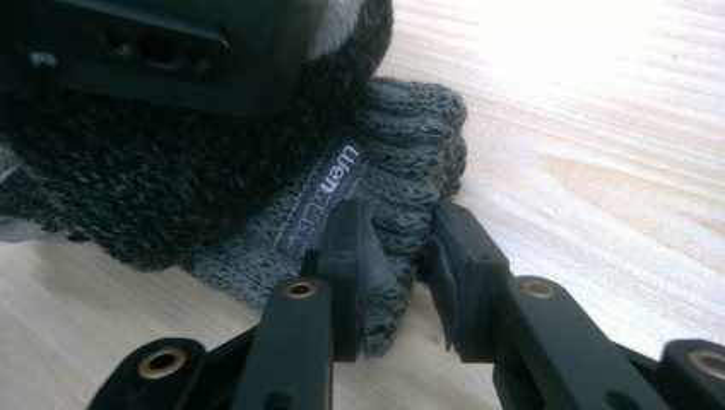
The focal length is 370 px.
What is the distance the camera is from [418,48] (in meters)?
0.165

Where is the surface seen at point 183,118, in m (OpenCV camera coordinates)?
(-0.042, -0.020, 0.087)

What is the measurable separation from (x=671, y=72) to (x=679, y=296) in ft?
0.282

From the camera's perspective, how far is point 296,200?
0.328 feet

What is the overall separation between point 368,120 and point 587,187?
84mm

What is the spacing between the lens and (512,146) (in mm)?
140

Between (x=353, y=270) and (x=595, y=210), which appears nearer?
(x=353, y=270)

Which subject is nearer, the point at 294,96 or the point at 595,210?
the point at 294,96

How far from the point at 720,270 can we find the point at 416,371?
9.7cm

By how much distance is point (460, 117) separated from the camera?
9.9 centimetres

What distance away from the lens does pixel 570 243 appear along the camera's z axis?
0.403ft

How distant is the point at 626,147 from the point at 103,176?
162 mm

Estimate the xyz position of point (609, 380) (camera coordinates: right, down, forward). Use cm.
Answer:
(3.2, 2.3, 4.8)

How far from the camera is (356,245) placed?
7.7 cm

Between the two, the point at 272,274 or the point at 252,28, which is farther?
the point at 272,274

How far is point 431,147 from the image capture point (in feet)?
0.314

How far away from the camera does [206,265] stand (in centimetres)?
10.5

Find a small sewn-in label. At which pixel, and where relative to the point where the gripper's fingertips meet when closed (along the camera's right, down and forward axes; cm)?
[330, 195], offset (-1.7, -0.9, -1.1)
